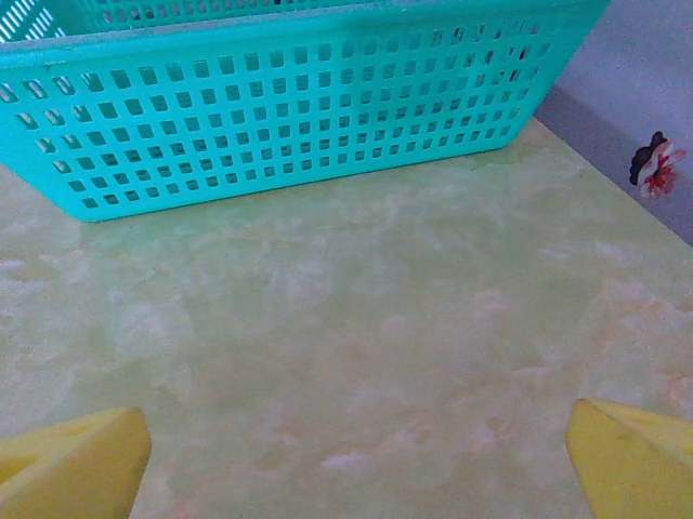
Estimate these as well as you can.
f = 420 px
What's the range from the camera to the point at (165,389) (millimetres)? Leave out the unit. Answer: 170
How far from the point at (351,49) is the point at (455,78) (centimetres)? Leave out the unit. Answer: 5.9
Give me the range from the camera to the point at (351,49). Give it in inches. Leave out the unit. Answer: 7.2
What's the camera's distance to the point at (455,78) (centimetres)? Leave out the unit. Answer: 21.2
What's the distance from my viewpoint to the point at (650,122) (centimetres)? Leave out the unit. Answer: 29.2
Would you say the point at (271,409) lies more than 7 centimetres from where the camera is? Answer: Yes
